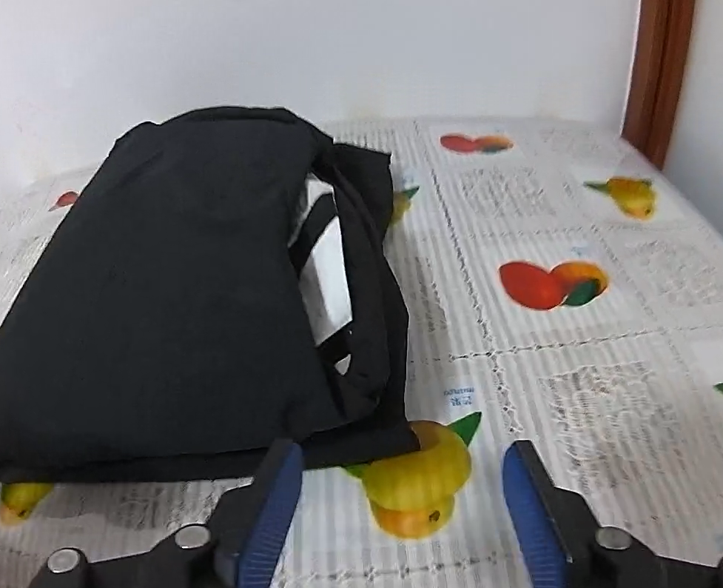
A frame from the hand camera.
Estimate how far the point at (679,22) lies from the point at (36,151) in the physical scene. 86.7 centimetres
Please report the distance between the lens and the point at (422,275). 29.6 centimetres
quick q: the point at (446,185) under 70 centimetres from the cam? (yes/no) yes
